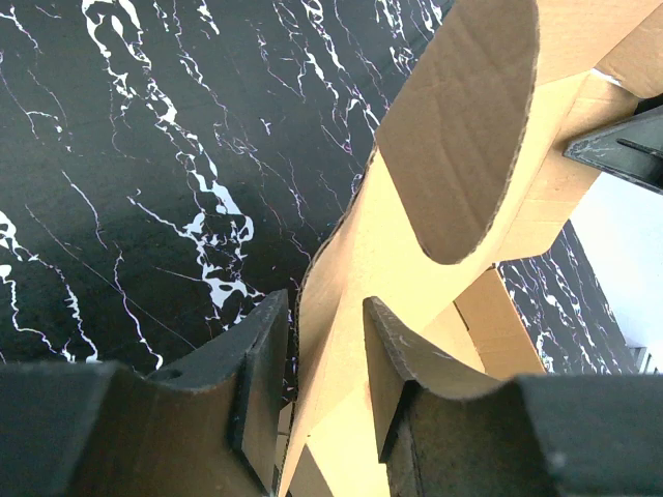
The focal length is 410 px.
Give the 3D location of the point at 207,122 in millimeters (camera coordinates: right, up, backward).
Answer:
(-97, 101, -312)

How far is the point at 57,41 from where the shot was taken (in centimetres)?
26.1

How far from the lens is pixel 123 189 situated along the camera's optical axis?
26.3cm

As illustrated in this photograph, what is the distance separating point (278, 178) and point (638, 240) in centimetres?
66.6

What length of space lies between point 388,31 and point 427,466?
53.1 cm

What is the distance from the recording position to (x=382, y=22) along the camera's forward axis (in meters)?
0.491

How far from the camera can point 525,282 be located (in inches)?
21.36

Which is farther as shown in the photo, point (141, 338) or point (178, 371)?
point (141, 338)

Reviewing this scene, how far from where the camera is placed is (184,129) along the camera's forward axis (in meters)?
0.299

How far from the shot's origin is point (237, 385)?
0.076 meters

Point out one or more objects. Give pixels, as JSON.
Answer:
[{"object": "paper box", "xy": [455, 135]}]

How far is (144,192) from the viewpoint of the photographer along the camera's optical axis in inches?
10.65

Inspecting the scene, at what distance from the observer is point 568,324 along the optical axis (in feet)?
1.920

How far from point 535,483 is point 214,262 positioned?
27.3 cm

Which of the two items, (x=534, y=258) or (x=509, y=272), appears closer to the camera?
(x=509, y=272)

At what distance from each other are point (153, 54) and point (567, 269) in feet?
2.046

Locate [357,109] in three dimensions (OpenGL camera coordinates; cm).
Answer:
(2.6, 15.0, -42.3)
